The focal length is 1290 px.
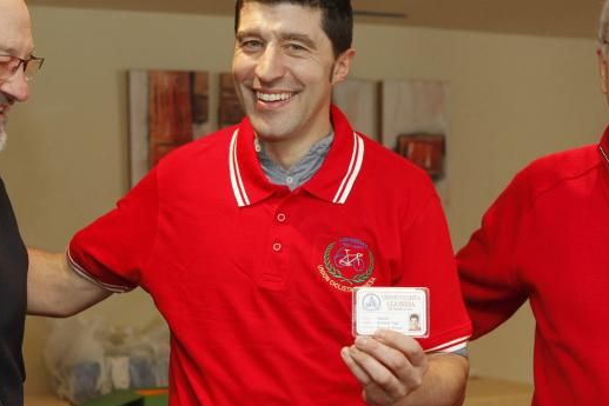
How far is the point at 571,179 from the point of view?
2.27 meters

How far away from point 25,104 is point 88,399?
1.39m

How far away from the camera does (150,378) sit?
4.95 meters

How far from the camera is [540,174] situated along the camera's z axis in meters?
2.33

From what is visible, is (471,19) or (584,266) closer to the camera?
(584,266)

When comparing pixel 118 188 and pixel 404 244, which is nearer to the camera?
pixel 404 244

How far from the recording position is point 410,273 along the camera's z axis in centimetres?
214

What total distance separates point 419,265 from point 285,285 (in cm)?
23

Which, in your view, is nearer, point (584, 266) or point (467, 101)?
point (584, 266)

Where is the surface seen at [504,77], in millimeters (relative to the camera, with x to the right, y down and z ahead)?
(1012, -637, 6533)

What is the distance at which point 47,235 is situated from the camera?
563 centimetres

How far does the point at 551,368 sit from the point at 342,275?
1.39ft

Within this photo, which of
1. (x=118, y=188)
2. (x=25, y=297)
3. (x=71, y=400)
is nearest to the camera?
(x=25, y=297)

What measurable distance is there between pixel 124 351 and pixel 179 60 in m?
1.47

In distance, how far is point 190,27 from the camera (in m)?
5.86

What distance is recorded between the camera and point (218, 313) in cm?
210

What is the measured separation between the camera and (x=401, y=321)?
191cm

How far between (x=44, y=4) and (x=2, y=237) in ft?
11.8

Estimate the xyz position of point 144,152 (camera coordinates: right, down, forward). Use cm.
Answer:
(-70, -22, 570)

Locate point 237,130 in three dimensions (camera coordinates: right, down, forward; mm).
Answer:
(-119, -130, 2306)

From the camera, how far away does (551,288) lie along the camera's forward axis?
87.3 inches

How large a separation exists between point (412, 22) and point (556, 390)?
4056 millimetres

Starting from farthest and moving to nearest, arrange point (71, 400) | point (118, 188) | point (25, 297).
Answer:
point (118, 188)
point (71, 400)
point (25, 297)
